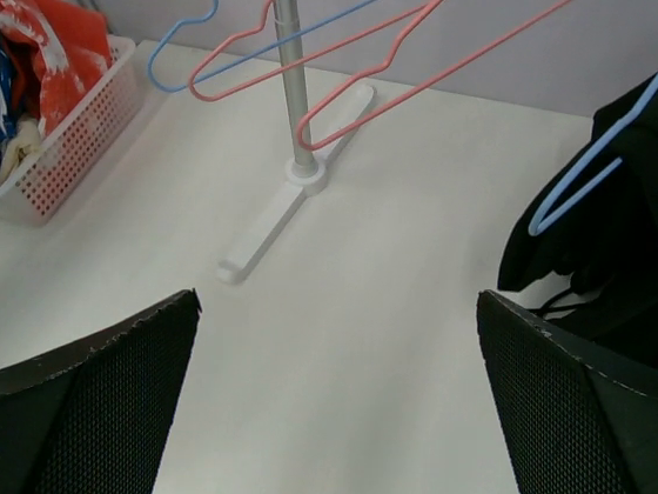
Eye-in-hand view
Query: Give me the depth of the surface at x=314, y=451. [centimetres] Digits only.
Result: 45.1
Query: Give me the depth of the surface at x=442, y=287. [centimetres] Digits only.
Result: 52.4
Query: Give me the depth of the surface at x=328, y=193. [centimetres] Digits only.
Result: 62.5
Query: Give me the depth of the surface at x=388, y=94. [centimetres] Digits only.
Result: 71.9
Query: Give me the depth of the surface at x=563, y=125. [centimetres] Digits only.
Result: 63.0
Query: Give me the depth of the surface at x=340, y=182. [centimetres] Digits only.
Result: 63.3
